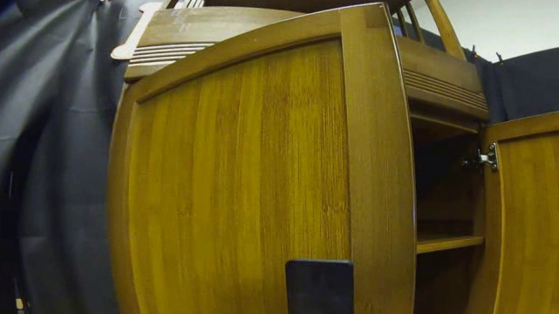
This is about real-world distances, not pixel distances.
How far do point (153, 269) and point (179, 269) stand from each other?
34 mm

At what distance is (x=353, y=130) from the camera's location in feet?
0.495

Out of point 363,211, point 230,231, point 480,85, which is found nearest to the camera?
point 363,211

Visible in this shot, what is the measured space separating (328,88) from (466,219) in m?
0.409

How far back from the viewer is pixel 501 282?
0.288 meters

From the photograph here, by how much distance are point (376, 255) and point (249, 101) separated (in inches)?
5.31

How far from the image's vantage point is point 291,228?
151mm

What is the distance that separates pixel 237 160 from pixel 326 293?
11.1 centimetres

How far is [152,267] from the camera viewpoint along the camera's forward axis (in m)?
0.196

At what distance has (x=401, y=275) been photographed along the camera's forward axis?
0.396ft

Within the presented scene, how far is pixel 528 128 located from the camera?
29.1 centimetres

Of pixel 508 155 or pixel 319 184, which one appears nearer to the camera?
pixel 319 184

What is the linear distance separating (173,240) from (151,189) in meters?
0.052

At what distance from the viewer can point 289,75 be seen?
178 millimetres

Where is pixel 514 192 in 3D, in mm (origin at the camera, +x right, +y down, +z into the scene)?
(349, 36, 309)

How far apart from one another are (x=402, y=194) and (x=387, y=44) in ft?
0.345

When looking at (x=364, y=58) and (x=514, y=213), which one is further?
(x=514, y=213)

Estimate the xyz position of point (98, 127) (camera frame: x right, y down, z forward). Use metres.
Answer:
(-0.440, -0.111, 0.578)

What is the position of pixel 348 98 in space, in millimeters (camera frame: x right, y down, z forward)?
(38, -39, 156)

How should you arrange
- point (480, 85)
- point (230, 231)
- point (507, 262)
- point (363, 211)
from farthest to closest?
point (480, 85), point (507, 262), point (230, 231), point (363, 211)

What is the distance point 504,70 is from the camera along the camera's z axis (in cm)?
91.3

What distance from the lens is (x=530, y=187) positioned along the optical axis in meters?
0.280
